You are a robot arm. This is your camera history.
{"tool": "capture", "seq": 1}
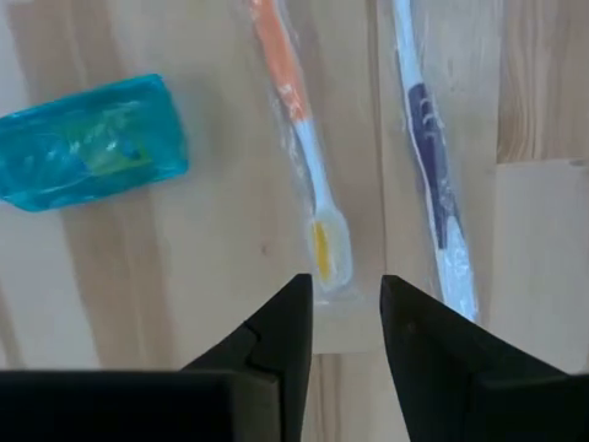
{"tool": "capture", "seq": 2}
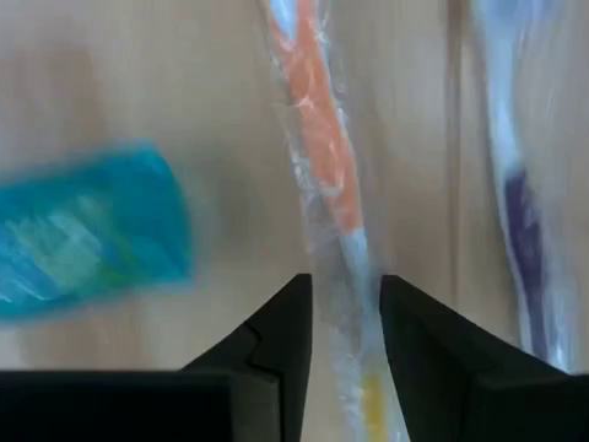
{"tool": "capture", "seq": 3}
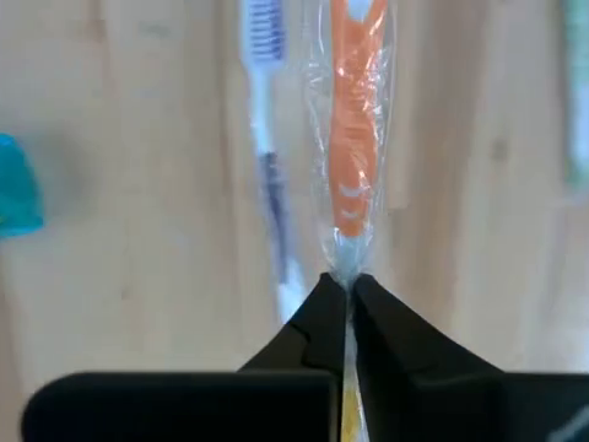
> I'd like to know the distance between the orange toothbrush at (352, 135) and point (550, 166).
18.0 cm
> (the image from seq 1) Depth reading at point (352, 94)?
14.7 cm
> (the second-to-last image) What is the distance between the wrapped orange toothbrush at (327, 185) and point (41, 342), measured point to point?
10.3 cm
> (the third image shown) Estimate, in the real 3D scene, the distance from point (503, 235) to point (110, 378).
23.9 cm
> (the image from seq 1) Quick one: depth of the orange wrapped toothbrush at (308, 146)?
15.3 cm
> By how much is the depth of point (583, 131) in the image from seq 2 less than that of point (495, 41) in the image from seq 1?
3.7 cm
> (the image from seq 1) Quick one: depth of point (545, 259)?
15.9 cm
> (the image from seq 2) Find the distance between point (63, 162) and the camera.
11.5 cm
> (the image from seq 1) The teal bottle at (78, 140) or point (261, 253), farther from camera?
Point (261, 253)
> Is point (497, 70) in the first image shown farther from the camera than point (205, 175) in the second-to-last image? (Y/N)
Y
